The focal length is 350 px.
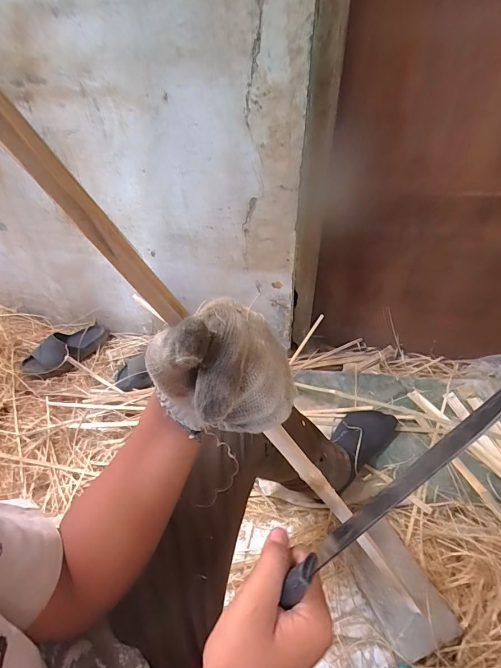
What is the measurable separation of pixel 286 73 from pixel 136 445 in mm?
711

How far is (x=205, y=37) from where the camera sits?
67.5 cm

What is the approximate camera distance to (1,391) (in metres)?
0.940

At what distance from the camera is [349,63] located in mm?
706

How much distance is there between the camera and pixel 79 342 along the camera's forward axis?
3.586ft

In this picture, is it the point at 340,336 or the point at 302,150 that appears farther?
the point at 340,336

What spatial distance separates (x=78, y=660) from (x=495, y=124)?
105.0 centimetres

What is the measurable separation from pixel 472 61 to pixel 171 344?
0.864 meters

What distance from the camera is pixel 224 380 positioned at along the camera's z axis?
179mm

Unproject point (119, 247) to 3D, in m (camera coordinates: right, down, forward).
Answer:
(-0.069, -0.044, 0.182)

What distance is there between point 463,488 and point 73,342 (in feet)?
3.626

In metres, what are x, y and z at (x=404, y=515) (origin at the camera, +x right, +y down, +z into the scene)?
(0.317, 0.378, 0.711)

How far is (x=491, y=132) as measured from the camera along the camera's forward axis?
0.766 m

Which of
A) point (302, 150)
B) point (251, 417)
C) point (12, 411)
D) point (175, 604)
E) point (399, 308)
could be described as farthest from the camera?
point (399, 308)

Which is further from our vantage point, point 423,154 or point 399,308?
point 399,308

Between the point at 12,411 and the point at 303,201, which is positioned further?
the point at 12,411

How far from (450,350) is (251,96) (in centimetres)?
85.4

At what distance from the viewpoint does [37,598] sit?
9.74 inches

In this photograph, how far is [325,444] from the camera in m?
0.643

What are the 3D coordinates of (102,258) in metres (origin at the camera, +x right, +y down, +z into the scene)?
(-0.424, -0.211, 0.989)

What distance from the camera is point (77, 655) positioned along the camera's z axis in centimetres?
26.5

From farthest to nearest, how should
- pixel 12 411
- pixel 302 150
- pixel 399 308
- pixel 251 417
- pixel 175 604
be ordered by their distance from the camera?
1. pixel 399 308
2. pixel 12 411
3. pixel 302 150
4. pixel 175 604
5. pixel 251 417

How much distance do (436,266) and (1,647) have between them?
1062 millimetres
